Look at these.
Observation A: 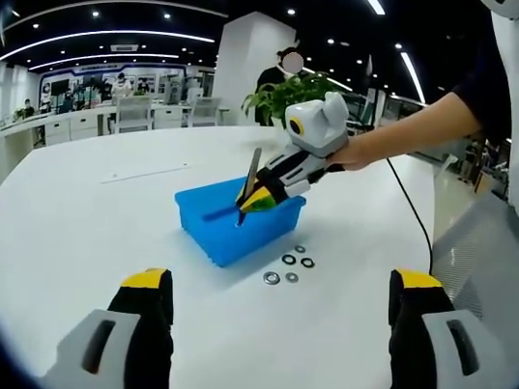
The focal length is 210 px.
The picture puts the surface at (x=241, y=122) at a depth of 3118mm.
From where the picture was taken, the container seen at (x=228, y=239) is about 220mm away.
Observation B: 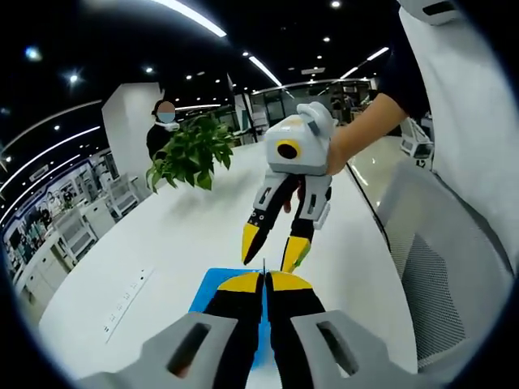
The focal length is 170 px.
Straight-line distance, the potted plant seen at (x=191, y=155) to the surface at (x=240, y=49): 3812mm.
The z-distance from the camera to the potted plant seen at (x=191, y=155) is 548mm.
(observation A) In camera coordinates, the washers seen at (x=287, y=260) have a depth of 260mm.
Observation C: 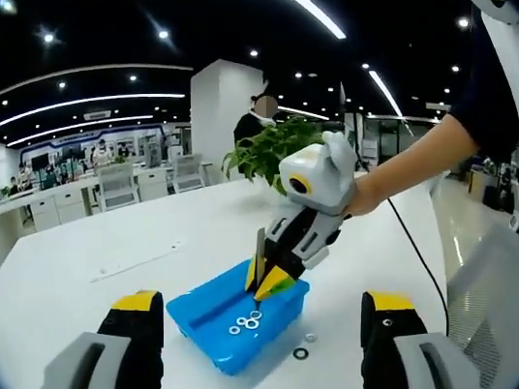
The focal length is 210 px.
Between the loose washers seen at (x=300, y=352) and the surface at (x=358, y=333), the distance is 87mm.
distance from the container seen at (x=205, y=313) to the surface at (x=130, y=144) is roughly 6201mm
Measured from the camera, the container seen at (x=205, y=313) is 261mm away.
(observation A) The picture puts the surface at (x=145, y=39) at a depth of 3639mm.
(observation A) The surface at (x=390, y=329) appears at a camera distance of 153mm.
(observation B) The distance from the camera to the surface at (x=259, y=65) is 3652mm.
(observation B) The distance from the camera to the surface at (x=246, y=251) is 193mm.
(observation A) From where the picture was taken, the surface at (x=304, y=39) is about 3321mm away.
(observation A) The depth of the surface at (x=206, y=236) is 219mm.
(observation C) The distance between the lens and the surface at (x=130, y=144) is 4983mm.
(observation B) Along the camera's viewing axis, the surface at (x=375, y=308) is 181mm out.
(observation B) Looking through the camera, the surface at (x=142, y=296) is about 281mm away.
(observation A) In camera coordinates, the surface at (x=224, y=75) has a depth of 3292mm.
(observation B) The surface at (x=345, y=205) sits 452mm from the camera.
